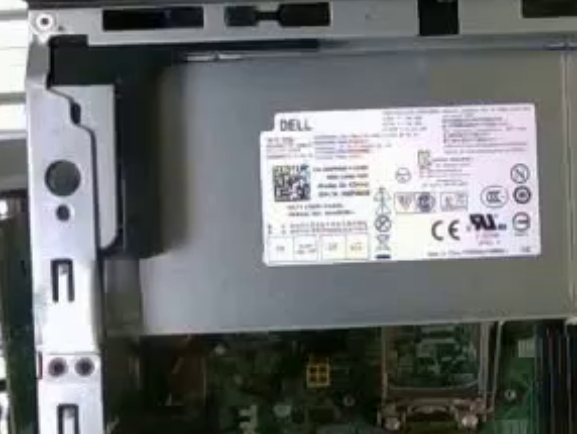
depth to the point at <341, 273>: 224 millimetres
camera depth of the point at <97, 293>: 210 millimetres
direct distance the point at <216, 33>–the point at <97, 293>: 76 millimetres
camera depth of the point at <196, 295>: 224 millimetres
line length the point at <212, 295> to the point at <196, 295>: 4 millimetres
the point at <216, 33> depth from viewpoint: 212 millimetres
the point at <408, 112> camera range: 223 millimetres
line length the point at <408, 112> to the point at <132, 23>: 79 millimetres
